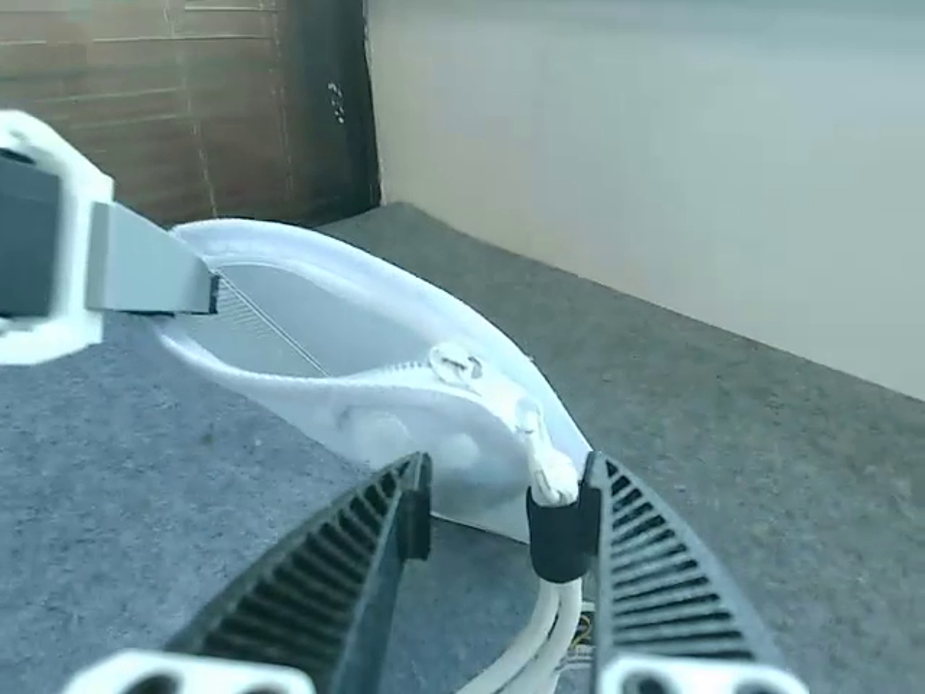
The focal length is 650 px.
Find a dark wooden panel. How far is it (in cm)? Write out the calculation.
Position in the image: (187, 100)
Edge pixels: (28, 112), (372, 112)
Apparent size = 372 - 28 = 344 px
Actual size ~ 33.1 cm
Depth = focal length * actual size / apparent size = 650 * 33.1 / 344 = 62.5 cm
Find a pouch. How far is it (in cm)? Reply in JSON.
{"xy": [347, 340], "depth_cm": 19.9}
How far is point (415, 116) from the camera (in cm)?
69.6
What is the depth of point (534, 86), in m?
0.56
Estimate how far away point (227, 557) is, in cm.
32.0
